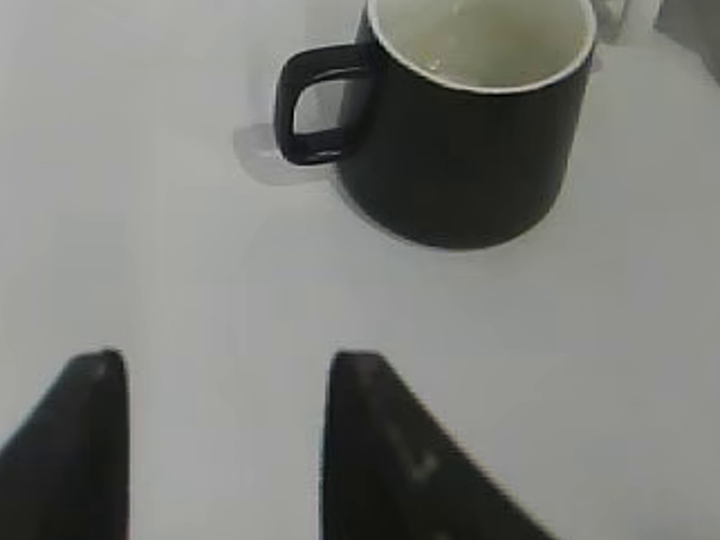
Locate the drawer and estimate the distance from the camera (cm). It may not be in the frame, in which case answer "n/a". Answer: n/a
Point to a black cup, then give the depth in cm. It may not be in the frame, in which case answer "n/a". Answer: (472,95), 37 cm
